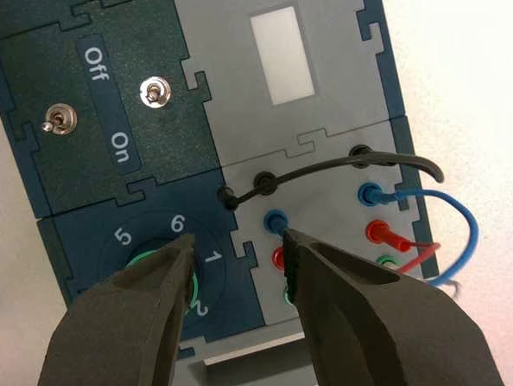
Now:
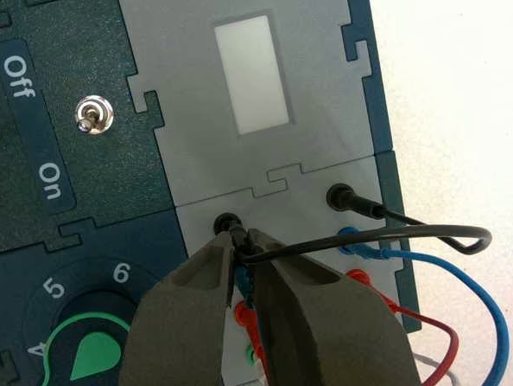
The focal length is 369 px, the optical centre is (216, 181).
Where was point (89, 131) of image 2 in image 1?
[151, 105]
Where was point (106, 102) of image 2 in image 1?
[165, 81]
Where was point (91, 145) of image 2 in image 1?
[153, 117]
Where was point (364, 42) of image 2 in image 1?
[376, 24]
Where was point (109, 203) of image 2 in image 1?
[167, 165]
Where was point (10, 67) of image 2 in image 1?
[90, 57]
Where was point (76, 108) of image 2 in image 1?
[141, 87]
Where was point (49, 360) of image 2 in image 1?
hidden
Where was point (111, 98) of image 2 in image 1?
[169, 78]
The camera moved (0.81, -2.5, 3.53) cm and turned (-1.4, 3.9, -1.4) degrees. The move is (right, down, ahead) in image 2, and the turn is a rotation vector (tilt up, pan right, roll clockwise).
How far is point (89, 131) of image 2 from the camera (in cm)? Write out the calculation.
Same point in image 1: (151, 105)
Lens distortion: small
Corrected for the turn = (151, 105) rotated by (1.4, -3.9, 1.4) degrees = (126, 92)
Parallax in y = 92 − 131 = -39 px
Pixels from centre = 92 − 181 = -89 px
Depth = (focal length × move down − pixels from centre × move ahead) / parallax = (369 × (-2.5) − (-89) × 3.53) / (-39) = (-922.5 − (-314.17)) / (-39) = -608.33 / (-39) = 15.6 cm
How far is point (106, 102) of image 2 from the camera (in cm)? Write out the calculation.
Same point in image 1: (165, 81)
Lens distortion: small
Corrected for the turn = (165, 81) rotated by (1.4, -3.9, 1.4) degrees = (141, 68)
Parallax in x = 141 − 106 = 35 px
Pixels from centre = 141 − 216 = -75 px
Depth = (focal length × move right − pixels from centre × move ahead) / parallax = (369 × 0.81 − (-75) × 3.53) / 35 = (298.89 − (-264.75)) / 35 = 563.64 / 35 = 16.1 cm
